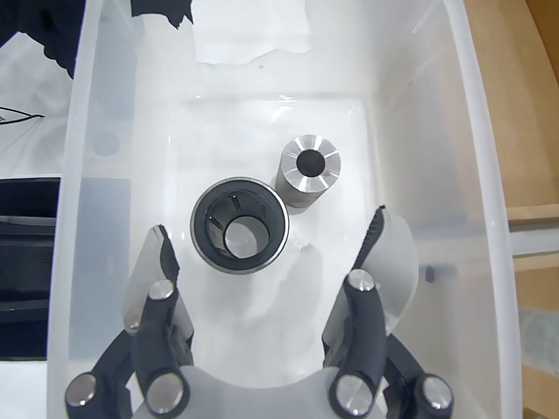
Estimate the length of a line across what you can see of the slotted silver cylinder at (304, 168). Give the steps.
Physical size ≈ 3.7 cm
Edges: (285, 147), (324, 191)
Apparent size = √((324 - 285)² + (191 - 147)²) = 59 px
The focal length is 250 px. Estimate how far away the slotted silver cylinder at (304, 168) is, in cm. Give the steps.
Depth = focal length × physical size / apparent size = 250 × 3.7 / 59 = 15.7 cm
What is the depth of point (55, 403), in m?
0.09
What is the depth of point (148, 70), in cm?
18.4
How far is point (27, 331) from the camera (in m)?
0.46
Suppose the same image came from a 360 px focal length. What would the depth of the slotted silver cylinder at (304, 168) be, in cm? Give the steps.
Depth = focal length × physical size / apparent size = 360 × 3.7 / 59 = 22.6 cm
